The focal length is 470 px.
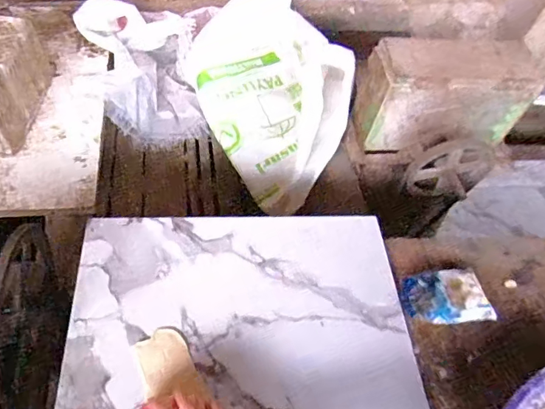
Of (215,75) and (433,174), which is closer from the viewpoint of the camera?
(433,174)

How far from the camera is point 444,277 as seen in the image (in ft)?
2.60

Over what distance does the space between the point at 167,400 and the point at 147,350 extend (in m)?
0.12

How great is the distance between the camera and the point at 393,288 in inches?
30.73

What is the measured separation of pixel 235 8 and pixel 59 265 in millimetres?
938

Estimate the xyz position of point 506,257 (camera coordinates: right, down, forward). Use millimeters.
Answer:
(402, 89, 864)

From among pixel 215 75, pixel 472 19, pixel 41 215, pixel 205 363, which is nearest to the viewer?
pixel 205 363

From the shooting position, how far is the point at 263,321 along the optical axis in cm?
72.1

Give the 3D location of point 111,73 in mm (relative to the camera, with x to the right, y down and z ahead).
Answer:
(-453, -369, 1272)

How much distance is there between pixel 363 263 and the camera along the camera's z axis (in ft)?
2.59

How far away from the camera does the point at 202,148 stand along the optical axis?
4.618ft

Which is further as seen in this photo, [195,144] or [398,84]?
[195,144]

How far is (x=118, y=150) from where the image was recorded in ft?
4.33

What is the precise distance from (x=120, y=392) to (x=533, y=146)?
2247mm

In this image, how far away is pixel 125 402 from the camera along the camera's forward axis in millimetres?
622

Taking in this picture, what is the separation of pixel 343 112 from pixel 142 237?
60.0 centimetres

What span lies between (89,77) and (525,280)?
1.13m

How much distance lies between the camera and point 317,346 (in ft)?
2.36

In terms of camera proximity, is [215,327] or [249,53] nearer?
[215,327]

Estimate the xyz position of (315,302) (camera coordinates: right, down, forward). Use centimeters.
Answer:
(6.5, 15.1, 74.9)

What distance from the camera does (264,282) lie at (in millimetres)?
757

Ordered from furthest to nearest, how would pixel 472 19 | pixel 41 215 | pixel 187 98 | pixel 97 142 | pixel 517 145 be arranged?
pixel 517 145 > pixel 472 19 > pixel 187 98 > pixel 97 142 > pixel 41 215

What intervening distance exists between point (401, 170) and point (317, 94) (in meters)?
0.28
